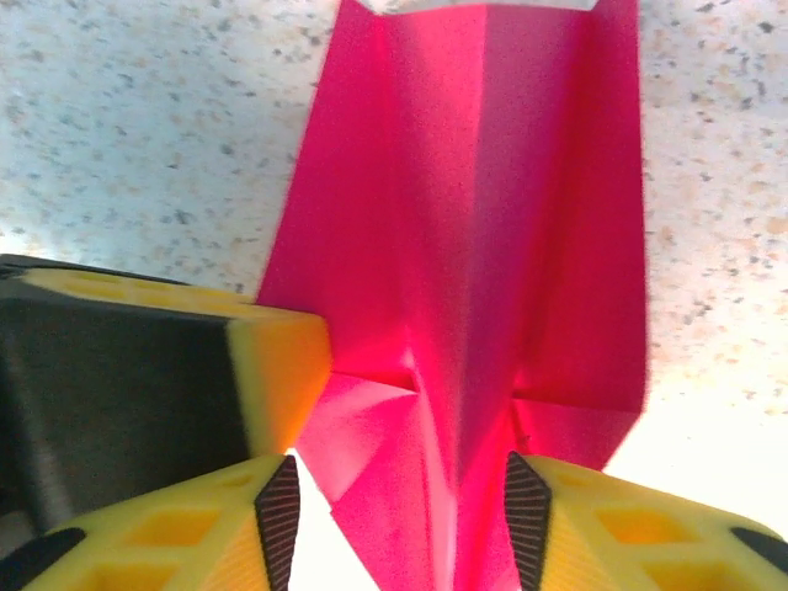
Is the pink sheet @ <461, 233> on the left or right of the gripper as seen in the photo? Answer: right
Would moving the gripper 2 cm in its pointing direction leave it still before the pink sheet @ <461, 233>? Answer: Yes
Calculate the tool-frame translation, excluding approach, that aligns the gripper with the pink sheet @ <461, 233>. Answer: Right 1.4 cm, then up 3.5 cm
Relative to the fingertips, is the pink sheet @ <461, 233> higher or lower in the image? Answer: Higher
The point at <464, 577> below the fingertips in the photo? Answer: Yes
